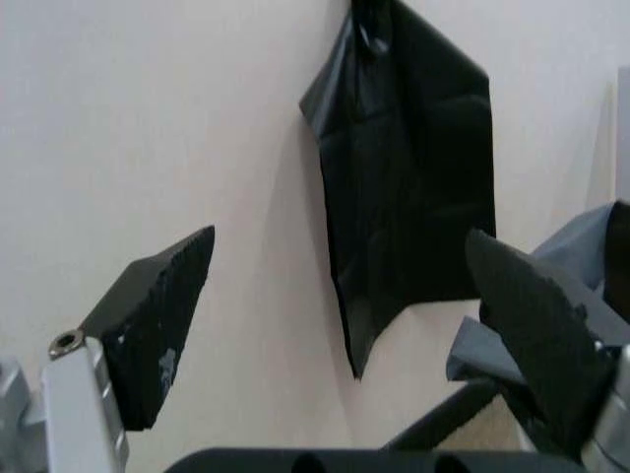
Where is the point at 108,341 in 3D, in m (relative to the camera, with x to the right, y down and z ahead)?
(-0.047, 0.017, 0.072)

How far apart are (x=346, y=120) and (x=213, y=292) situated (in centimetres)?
22.7

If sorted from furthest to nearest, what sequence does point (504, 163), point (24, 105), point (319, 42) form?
point (504, 163) → point (319, 42) → point (24, 105)

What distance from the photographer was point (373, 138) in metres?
0.427

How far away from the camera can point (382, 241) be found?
17.49 inches

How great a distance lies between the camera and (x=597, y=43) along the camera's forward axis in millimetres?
628

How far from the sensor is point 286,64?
0.401m

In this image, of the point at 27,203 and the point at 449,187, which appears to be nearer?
the point at 27,203

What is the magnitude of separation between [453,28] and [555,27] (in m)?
0.246

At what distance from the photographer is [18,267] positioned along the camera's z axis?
315mm

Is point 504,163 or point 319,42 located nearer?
point 319,42

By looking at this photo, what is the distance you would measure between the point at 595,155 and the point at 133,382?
0.877 meters

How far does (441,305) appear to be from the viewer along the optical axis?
0.554 metres

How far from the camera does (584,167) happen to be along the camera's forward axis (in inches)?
25.77

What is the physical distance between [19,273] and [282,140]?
0.296 m

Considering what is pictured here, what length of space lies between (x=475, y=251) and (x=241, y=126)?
32.7cm

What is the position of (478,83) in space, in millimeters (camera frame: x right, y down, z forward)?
(225, -160, 434)

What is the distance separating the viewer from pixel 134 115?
341 mm

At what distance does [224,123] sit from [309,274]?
184 millimetres

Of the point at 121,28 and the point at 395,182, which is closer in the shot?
the point at 121,28

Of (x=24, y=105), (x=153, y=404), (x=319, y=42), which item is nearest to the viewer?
(x=153, y=404)

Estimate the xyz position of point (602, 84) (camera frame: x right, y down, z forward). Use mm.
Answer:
(590, -238, 649)

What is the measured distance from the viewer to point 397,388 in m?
0.533
